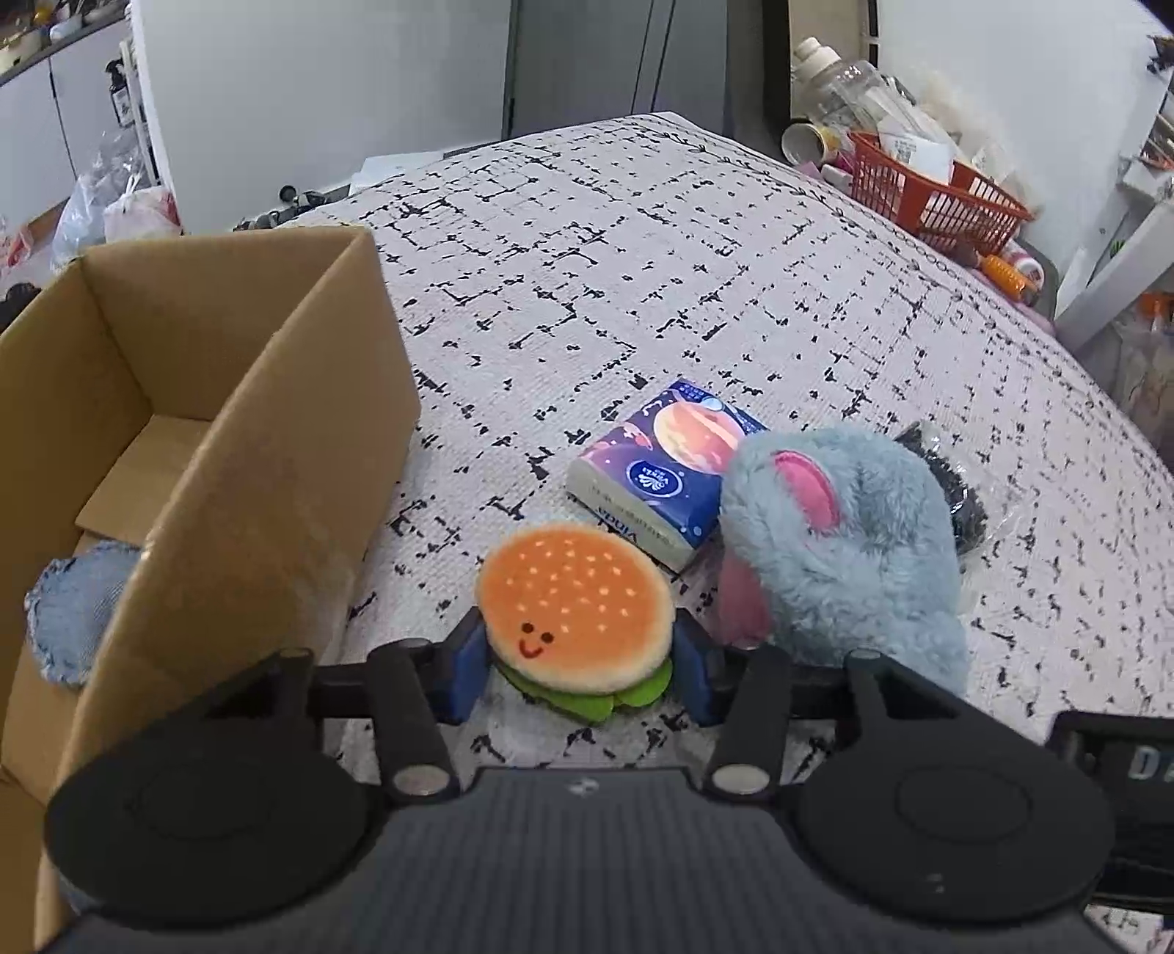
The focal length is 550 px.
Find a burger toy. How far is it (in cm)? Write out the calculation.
Location: (577, 607)
Edges: (492, 647), (669, 593)
Apparent size = sqrt((669 - 492)^2 + (647 - 593)^2) = 185 px
True size: about 4.5 cm
Depth = focal length * true size / apparent size = 550 * 4.5 / 185 = 13.4 cm
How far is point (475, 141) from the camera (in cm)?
127.2
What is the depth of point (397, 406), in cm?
16.7
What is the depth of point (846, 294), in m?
0.30
